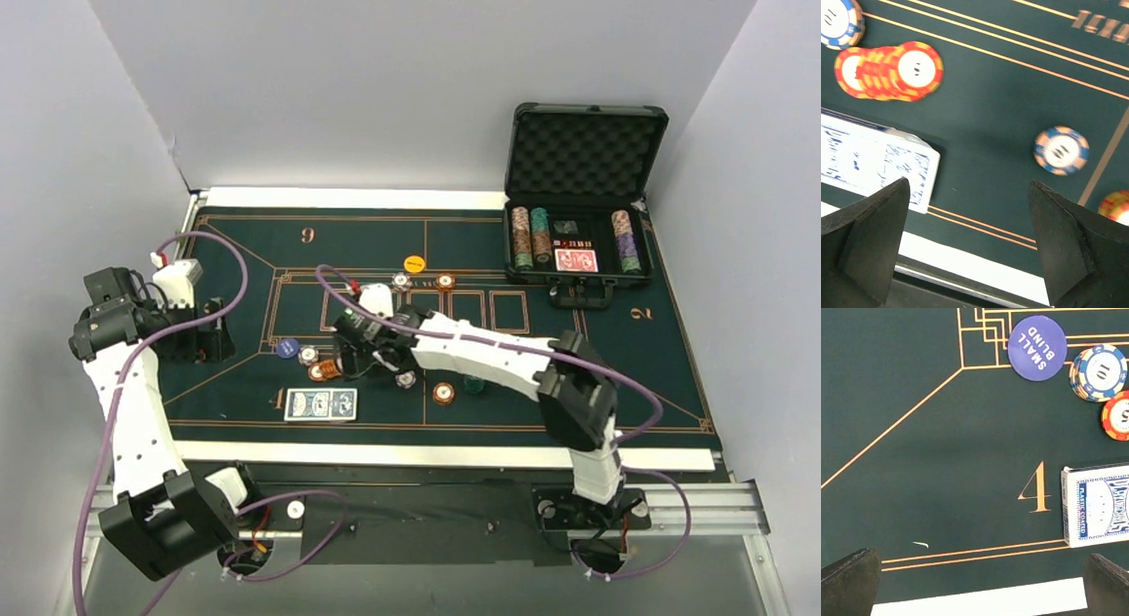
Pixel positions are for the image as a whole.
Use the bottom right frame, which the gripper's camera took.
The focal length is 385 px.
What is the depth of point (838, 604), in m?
0.114
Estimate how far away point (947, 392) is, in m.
0.300
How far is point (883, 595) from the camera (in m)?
0.335
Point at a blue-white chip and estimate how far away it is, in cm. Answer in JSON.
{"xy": [1099, 372], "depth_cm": 29.8}
